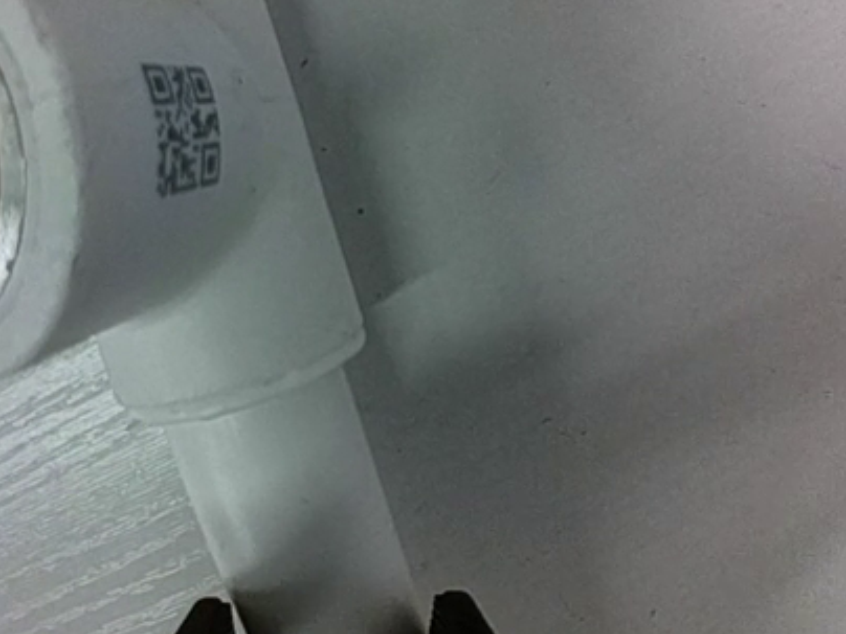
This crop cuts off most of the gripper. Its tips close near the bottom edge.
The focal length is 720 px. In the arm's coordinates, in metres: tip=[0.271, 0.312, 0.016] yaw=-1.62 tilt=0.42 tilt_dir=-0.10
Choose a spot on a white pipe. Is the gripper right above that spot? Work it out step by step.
White pipe: pixel (279, 473)
Where the gripper would land: (348, 621)
Error right in the picture ~ -0.009 m
Error up in the picture ~ 0.026 m
Picture right, in the arm's axes = (cos(yaw), sin(yaw)) = (cos(-1.62), sin(-1.62)) = (-0.049, -0.999)
Picture up, in the arm's axes = (-sin(yaw), cos(yaw)) = (0.999, -0.049)
Move = error right * picture right + error up * picture up = -0.009 * (-0.049, -0.999) + 0.026 * (0.999, -0.049) = (0.026, 0.008) m
New position = tip + move = (0.271, 0.312) + (0.026, 0.008) = (0.297, 0.320) m
Distance to move = sqrt(0.026**2 + 0.008**2) = 0.027 m
Lined up (within 0.02 m)? 0.027 >= 0.02, so no
